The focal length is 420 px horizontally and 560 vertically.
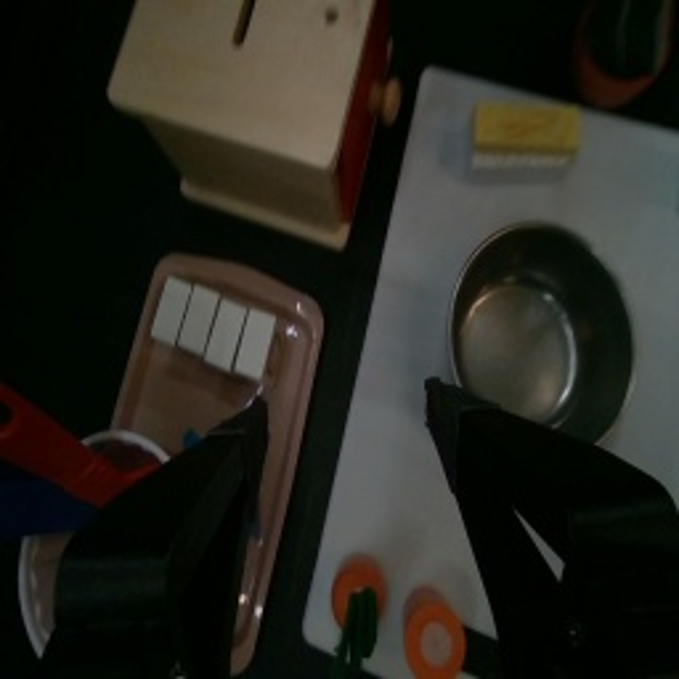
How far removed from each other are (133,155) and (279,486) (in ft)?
0.85

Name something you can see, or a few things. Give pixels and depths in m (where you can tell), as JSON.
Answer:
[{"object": "bowl", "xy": [545, 324], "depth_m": 0.306}, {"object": "tray", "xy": [213, 359]}, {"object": "wooden box", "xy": [253, 107], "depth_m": 0.257}, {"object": "board", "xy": [425, 425]}]

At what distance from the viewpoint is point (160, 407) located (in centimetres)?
33.3

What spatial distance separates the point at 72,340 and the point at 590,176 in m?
0.44

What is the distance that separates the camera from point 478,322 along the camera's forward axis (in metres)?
0.31

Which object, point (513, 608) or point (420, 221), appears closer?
point (513, 608)

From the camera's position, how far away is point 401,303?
1.070ft

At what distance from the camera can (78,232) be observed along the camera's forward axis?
372mm

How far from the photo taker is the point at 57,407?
352 millimetres

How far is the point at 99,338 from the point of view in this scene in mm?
357

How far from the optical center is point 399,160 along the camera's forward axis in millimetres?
342

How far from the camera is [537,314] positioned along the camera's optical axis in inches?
12.11

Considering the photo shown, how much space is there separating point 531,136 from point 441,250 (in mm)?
87

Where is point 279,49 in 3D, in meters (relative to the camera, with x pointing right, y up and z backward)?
(-0.038, 0.138, -0.259)

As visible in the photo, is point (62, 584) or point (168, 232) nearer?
point (62, 584)

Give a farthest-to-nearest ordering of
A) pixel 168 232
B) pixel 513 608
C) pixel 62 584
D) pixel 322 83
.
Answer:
1. pixel 168 232
2. pixel 322 83
3. pixel 513 608
4. pixel 62 584

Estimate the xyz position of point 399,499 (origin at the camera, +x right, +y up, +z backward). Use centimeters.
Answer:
(4.3, -8.8, -30.8)

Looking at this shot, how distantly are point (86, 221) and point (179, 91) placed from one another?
0.559 feet
